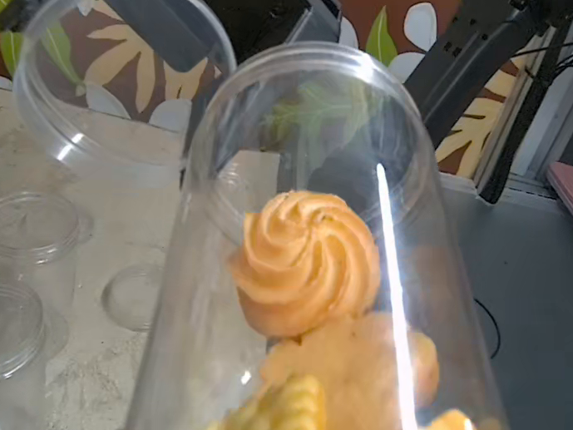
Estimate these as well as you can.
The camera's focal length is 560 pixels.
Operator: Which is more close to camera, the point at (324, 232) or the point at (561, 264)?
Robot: It looks like the point at (324, 232) is nearer.
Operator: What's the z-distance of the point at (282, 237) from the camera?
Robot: The depth is 9.0 centimeters.
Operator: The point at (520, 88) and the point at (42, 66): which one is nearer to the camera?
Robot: Pretty sure it's the point at (42, 66).
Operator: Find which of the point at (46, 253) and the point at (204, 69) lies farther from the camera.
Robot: My answer is the point at (46, 253).
